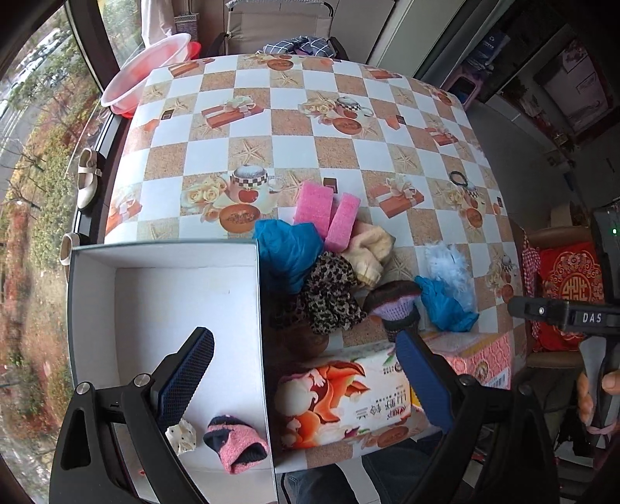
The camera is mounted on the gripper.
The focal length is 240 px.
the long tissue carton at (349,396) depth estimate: 0.21 meters
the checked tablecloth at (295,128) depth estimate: 0.33 meters
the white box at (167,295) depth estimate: 0.25 meters
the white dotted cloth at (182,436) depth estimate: 0.19 meters
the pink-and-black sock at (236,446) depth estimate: 0.18 meters
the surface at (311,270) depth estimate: 0.26 meters
